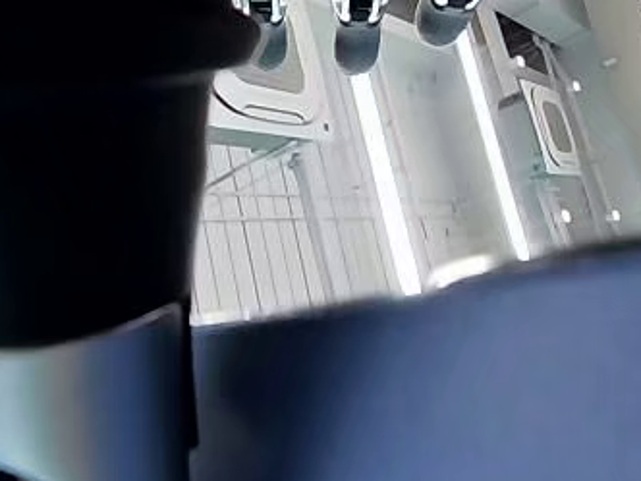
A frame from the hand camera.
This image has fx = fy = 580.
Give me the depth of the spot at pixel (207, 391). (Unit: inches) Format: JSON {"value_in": 3.9}
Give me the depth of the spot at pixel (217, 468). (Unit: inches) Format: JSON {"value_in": 3.8}
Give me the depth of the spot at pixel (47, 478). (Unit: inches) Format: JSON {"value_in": 2.4}
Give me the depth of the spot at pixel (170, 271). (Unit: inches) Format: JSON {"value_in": 2.5}
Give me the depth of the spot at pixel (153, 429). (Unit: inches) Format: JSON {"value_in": 2.5}
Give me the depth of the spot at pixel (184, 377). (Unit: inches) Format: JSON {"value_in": 2.7}
